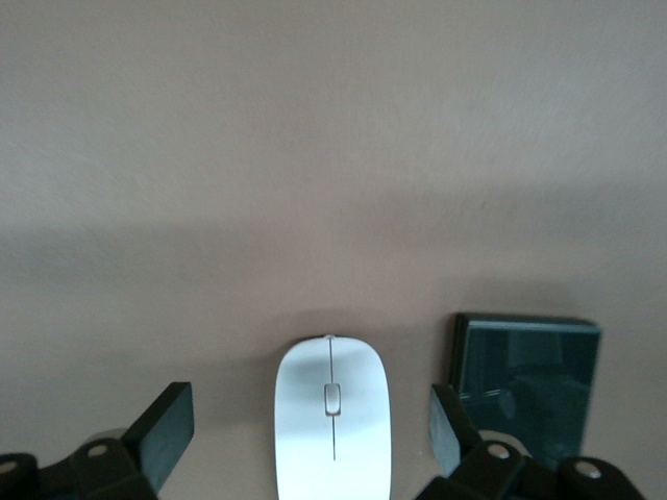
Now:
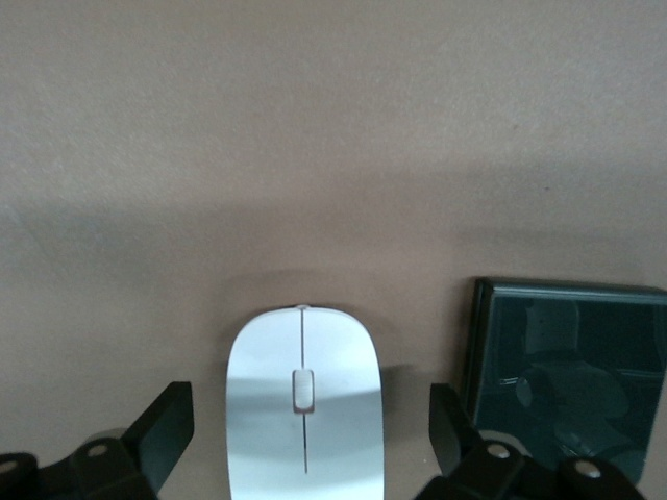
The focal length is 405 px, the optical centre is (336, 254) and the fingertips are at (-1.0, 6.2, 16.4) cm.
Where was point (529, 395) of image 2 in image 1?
[513, 406]
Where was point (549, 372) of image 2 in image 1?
[533, 385]
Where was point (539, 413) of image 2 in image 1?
[524, 423]
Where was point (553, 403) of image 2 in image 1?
[539, 415]
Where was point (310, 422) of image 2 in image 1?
[337, 422]
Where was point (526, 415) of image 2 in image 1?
[512, 425]
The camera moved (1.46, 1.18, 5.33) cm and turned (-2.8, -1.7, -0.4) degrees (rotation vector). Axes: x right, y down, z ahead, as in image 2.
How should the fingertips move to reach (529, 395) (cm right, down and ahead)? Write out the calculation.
Match in image 1: (513, 406)
Lens distortion: small
Corrected for the turn = (513, 406) rotated by (2.8, 1.7, 0.4) degrees = (523, 387)
Disparity in y = 387 - 395 = -8 px, too small to triangulate
Depth by eye ≈ 15.4 cm
Right of the camera = (x - centre x) × depth / focal length = (529 - 336) × 15.4 / 405 = 7.3 cm
Down from the camera = (y - centre y) × depth / focal length = (395 - 254) × 15.4 / 405 = 5.4 cm
From the fingertips = (right, down, depth) - fingertips = (7.3, 5.4, 15.4) - (-1.0, 6.2, 16.4) = (8.3, -0.8, -1.0) cm
Between the fingers? no
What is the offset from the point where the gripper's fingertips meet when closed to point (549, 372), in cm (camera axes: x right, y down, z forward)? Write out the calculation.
Match in image 1: (533, 385)
Lens distortion: small
Corrected for the turn = (533, 385) rotated by (2.8, 1.7, 0.4) degrees = (544, 367)
Disparity in x = 544 - 549 = -5 px, too small to triangulate
Depth by eye ≈ 15.3 cm
Right of the camera = (x - centre x) × depth / focal length = (549 - 336) × 15.3 / 405 = 8.0 cm
Down from the camera = (y - centre y) × depth / focal length = (372 - 254) × 15.3 / 405 = 4.5 cm
From the fingertips = (right, down, depth) - fingertips = (8.0, 4.5, 15.3) - (-1.0, 6.2, 16.4) = (9.0, -1.7, -1.1) cm
Between the fingers? no
